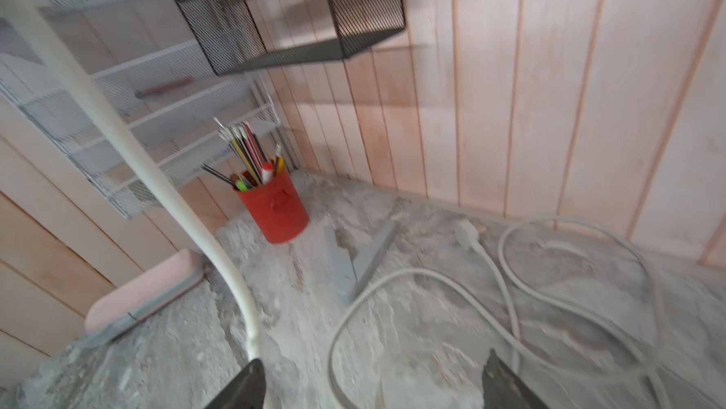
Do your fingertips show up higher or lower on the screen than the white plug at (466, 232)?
Lower.
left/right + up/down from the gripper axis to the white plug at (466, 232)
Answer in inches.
4.7 in to the right, then 3.7 in down.
